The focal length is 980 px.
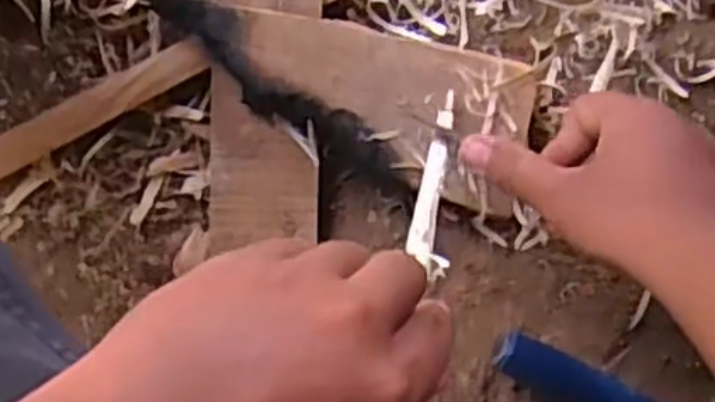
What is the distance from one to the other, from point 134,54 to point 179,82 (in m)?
0.030

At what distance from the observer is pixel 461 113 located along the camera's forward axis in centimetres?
53.3

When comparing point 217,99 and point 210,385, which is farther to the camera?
point 217,99

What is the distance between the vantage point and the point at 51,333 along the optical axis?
363 millimetres

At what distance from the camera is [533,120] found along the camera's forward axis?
55.1 cm

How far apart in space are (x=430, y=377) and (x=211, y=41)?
0.264 meters

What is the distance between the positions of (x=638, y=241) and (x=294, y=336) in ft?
0.547

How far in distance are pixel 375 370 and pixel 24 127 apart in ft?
1.021

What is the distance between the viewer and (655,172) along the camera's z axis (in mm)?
413

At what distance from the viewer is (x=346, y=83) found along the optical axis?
0.526 meters

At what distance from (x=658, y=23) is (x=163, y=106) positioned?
0.287m

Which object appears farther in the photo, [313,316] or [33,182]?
[33,182]

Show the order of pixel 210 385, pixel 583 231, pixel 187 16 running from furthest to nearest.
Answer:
pixel 187 16
pixel 583 231
pixel 210 385

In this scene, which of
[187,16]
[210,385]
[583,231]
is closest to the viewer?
[210,385]

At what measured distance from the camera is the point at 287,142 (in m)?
0.534

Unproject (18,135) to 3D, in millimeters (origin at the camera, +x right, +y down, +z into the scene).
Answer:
(-182, -35, 532)

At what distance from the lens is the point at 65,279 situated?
0.532 m

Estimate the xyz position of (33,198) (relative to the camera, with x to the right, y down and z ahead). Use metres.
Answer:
(-0.174, -0.001, 0.531)

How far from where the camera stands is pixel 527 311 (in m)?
0.547

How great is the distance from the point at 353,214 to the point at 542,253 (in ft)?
0.358

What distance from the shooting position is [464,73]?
0.532m

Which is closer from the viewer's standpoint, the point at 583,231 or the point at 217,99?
the point at 583,231

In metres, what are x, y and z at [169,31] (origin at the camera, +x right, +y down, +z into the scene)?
(-0.104, -0.094, 0.549)
